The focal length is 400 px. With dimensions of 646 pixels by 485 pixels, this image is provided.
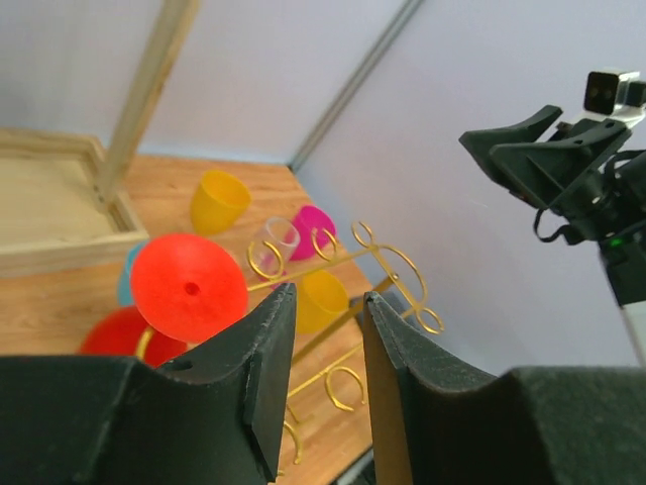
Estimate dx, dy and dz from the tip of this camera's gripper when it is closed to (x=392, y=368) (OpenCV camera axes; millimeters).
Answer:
(13, 6, -72)

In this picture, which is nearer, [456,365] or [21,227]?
[456,365]

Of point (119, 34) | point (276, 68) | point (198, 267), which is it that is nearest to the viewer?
point (198, 267)

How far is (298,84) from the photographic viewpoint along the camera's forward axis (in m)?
0.939

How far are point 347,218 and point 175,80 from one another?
0.549 m

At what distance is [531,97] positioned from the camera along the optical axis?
30.87 inches

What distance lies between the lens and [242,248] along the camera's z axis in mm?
809

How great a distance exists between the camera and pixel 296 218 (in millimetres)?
712

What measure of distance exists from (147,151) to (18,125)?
0.230 metres

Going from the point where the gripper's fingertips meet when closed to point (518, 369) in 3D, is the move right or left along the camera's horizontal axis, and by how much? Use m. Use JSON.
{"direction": "right", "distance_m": 0.017}

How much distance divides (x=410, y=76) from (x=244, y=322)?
3.171 ft

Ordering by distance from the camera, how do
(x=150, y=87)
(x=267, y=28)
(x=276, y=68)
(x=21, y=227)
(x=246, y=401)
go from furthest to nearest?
1. (x=276, y=68)
2. (x=267, y=28)
3. (x=21, y=227)
4. (x=150, y=87)
5. (x=246, y=401)

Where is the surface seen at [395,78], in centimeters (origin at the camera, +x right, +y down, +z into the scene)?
(16.3, -41.4, 96.8)

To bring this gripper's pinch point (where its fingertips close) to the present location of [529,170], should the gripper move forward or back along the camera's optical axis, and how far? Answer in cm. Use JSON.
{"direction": "forward", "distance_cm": 21.7}

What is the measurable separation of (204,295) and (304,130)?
3.035 feet

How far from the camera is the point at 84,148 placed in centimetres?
67.4

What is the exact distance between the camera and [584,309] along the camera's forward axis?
759 mm

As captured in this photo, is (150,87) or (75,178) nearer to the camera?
(150,87)

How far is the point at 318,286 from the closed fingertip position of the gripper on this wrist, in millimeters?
497

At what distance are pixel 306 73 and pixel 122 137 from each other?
1.629ft

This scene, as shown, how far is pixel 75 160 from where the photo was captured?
680mm

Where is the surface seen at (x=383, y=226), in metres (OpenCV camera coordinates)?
(0.140, -0.050, 1.029)

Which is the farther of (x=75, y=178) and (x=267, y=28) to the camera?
(x=267, y=28)

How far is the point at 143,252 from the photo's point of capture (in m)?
0.231

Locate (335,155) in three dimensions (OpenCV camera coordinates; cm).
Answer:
(1.8, -25.4, 110.3)

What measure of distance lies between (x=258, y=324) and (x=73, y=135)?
2.376 feet

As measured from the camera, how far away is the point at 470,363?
91.4 cm
